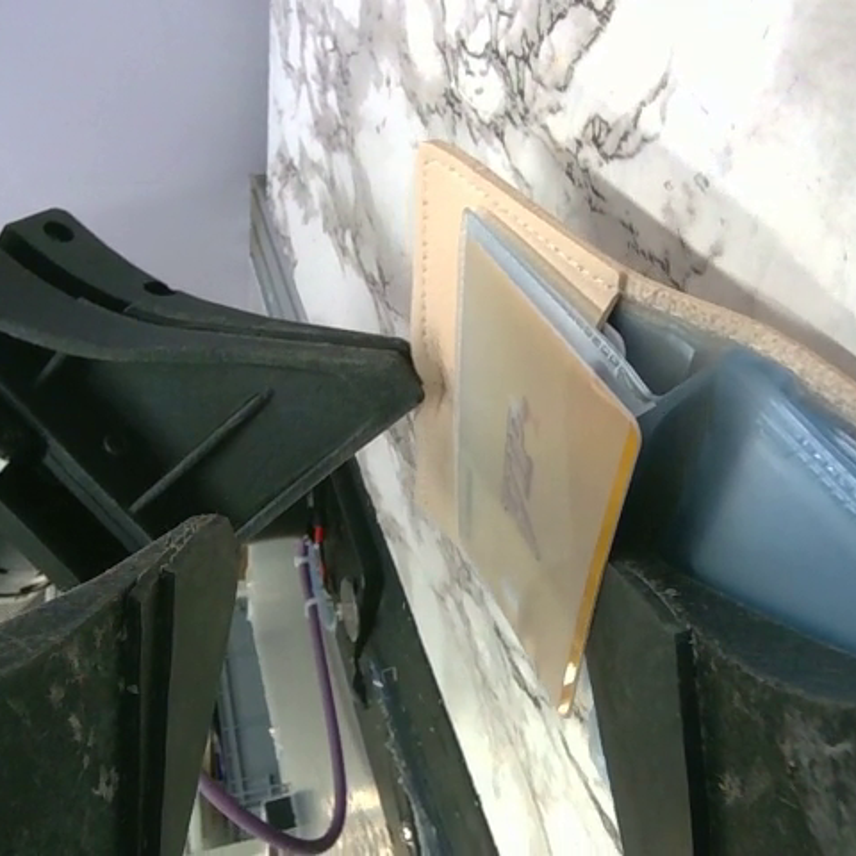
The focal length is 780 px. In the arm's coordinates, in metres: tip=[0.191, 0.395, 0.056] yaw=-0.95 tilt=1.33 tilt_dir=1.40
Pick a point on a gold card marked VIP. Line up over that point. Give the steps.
Gold card marked VIP: pixel (541, 502)
Going straight down, the gripper lands at: (495, 522)
Gap right in the picture: about 0.020 m
Gap up in the picture: about 0.008 m
Picture right, in the arm's axes = (cos(yaw), sin(yaw)) = (cos(-0.95), sin(-0.95)) = (0.582, -0.813)
Picture up, in the arm's axes = (-sin(yaw), cos(yaw)) = (0.813, 0.582)
Move = gap right * picture right + gap up * picture up = 0.020 * (0.582, -0.813) + 0.008 * (0.813, 0.582) = (0.018, -0.012) m
New position = tip + move = (0.191, 0.395) + (0.018, -0.012) = (0.209, 0.383) m
Distance to move = sqrt(0.018^2 + (-0.012)^2) = 0.022 m
Lined up before the move (within 0.02 m)? 0.022 >= 0.02, so no
